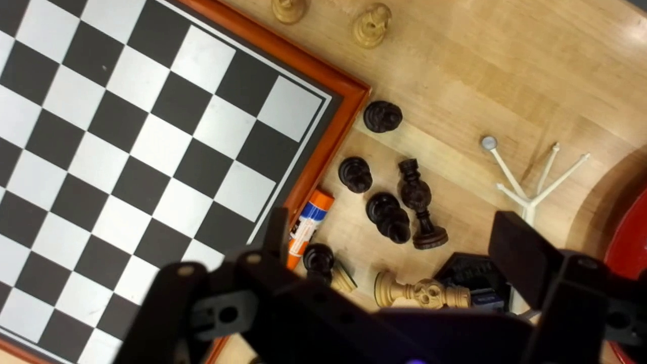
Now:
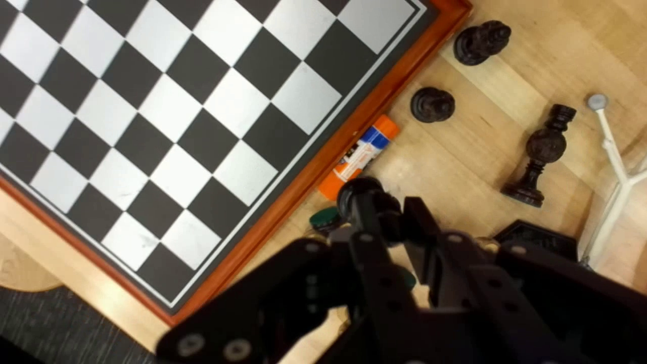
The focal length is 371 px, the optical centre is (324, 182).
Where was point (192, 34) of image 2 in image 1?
[130, 156]
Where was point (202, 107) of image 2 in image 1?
[151, 217]
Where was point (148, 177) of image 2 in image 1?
[112, 290]
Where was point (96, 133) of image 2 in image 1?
[54, 261]
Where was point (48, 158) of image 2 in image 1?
[11, 294]
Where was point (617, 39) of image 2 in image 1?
[494, 89]
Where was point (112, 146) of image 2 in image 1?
[72, 270]
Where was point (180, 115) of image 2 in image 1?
[132, 228]
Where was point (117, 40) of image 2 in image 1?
[60, 174]
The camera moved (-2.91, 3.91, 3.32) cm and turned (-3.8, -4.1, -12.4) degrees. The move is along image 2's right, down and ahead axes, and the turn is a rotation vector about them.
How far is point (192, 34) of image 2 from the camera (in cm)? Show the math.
In image 1: (130, 156)
Lens distortion: small
Without the rotation = (130, 156) rotated by (3.8, 4.1, 12.4) degrees = (173, 95)
Disparity in y = 95 - 34 = 61 px
Pixels from centre = 95 - 182 = -87 px
Depth = (focal length × move down - pixels from centre × move ahead) / disparity = (371 × 3.91 - (-87) × 3.32) / 61 = (1450.61 - (-288.84)) / 61 = 1739.45 / 61 = 28.5 cm
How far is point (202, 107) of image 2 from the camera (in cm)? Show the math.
In image 1: (151, 217)
Lens distortion: small
Without the rotation = (151, 217) rotated by (3.8, 4.1, 12.4) degrees = (182, 158)
Disparity in y = 158 - 107 = 51 px
Pixels from centre = 158 - 182 = -24 px
Depth = (focal length × move down - pixels from centre × move ahead) / disparity = (371 × 3.91 - (-24) × 3.32) / 51 = (1450.61 - (-79.68)) / 51 = 1530.29 / 51 = 30.0 cm
